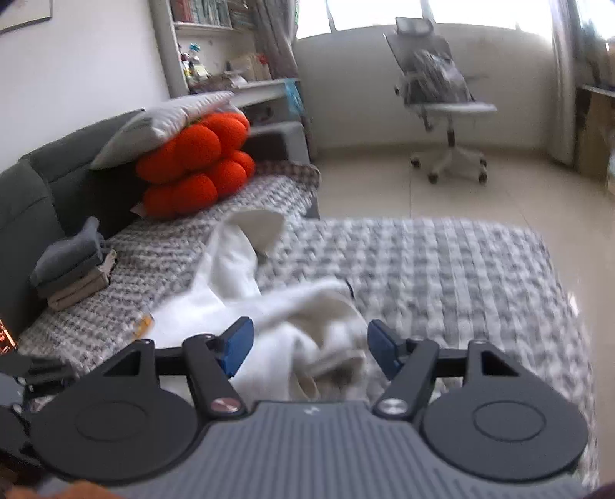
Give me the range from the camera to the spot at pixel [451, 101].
Approximately 1344mm.
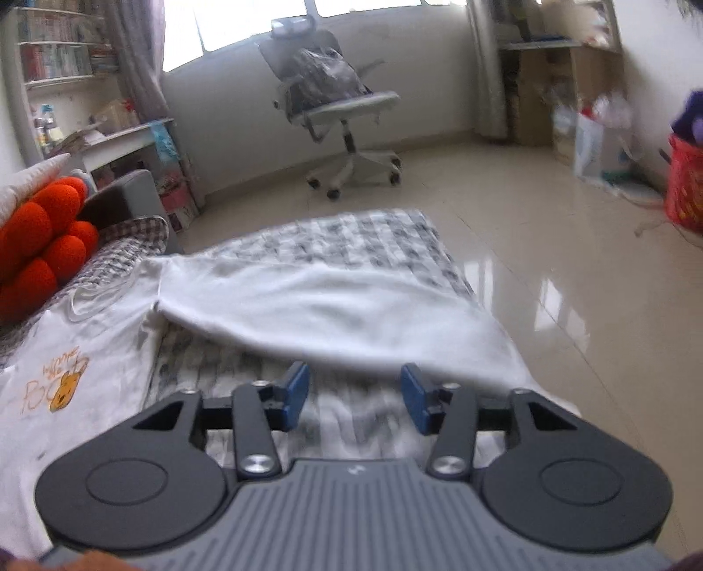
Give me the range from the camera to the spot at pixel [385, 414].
Approximately 159mm.
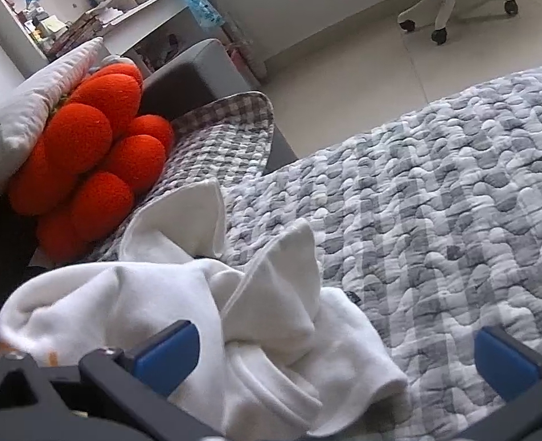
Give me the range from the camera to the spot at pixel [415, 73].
Approximately 1411mm.
